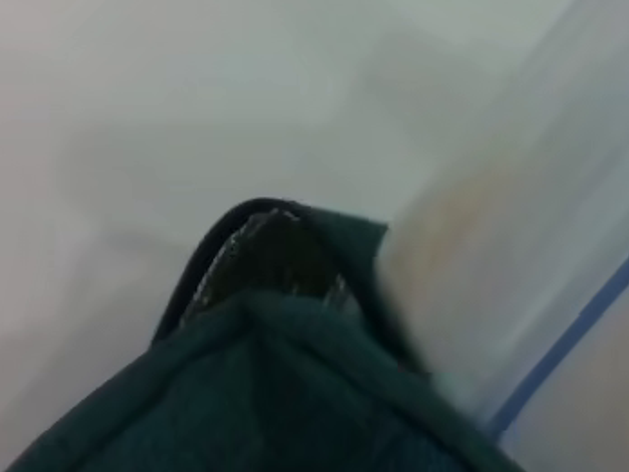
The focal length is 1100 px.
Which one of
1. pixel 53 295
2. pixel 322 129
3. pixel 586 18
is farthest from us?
pixel 586 18

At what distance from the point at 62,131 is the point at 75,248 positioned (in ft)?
0.17

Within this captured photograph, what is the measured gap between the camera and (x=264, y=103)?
1.516 ft

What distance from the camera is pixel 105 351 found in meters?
0.39

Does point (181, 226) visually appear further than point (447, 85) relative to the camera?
No

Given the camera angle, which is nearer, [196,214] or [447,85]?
[196,214]

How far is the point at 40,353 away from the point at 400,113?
0.19 m

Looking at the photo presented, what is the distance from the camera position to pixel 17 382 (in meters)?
0.37

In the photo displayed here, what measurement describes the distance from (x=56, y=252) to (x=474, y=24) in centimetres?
23.5

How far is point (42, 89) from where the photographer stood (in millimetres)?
433

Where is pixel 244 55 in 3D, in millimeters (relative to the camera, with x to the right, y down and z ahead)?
(-30, -78, 472)

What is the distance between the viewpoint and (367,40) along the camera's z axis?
0.50m

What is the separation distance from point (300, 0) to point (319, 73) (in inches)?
1.61

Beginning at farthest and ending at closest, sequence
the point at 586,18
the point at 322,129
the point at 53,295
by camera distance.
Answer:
the point at 586,18, the point at 322,129, the point at 53,295

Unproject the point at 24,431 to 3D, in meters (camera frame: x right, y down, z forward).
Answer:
(-0.093, 0.062, 0.367)

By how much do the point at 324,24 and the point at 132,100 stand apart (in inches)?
4.00

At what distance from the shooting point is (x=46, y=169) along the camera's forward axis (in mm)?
416

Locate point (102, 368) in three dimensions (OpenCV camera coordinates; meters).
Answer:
(-0.072, 0.045, 0.385)

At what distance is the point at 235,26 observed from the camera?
479mm

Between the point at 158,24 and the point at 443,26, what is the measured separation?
138 mm

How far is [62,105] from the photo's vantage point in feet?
1.42

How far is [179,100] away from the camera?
450mm
